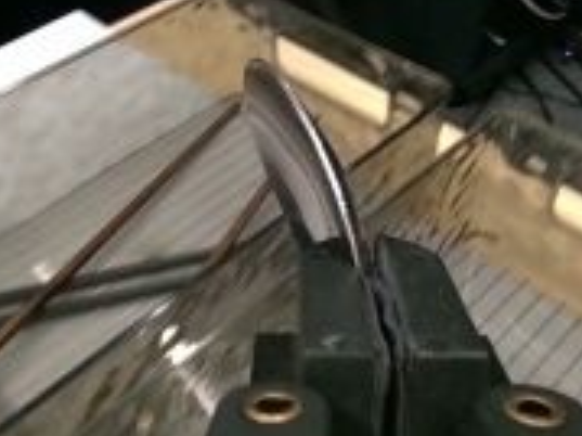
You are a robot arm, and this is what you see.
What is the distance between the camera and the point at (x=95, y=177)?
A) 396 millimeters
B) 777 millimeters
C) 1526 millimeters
A) 396 millimeters
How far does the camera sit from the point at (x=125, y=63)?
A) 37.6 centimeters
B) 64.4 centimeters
A) 37.6 centimeters
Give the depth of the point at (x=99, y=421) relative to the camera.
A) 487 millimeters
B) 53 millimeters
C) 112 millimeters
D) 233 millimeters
D) 233 millimeters
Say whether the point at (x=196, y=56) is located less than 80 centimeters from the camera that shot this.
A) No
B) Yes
B) Yes
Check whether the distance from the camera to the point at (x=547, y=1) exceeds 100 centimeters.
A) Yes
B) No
A) Yes
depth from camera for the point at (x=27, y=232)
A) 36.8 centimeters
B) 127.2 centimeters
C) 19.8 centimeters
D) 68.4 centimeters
A) 36.8 centimeters
